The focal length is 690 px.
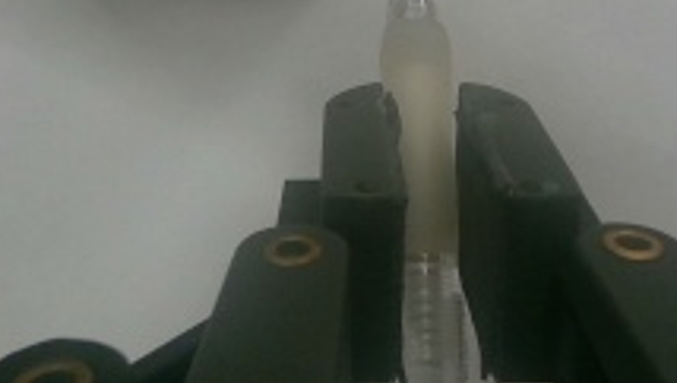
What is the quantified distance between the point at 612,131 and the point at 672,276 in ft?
0.271

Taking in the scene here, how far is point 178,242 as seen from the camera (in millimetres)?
146

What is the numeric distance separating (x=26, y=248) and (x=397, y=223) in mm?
101

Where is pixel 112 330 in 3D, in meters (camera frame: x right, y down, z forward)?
(-0.044, 0.027, 0.140)

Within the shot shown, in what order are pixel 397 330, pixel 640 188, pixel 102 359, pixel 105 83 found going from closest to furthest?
pixel 102 359, pixel 397 330, pixel 640 188, pixel 105 83

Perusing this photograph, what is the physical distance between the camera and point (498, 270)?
3.15 inches

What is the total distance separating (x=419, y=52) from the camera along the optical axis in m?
0.101

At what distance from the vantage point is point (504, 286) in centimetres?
8.0

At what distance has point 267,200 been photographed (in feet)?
0.484

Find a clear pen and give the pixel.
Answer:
[422, 109]

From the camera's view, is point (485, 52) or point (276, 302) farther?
point (485, 52)

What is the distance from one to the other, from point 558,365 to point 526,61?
8.9cm

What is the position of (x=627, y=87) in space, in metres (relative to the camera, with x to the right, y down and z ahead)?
(0.064, -0.023, 0.147)

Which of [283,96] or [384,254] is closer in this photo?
[384,254]

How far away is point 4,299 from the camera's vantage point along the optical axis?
0.478 feet

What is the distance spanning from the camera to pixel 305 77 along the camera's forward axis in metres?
0.159

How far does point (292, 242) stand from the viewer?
7.8 centimetres

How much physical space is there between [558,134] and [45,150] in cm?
11.5
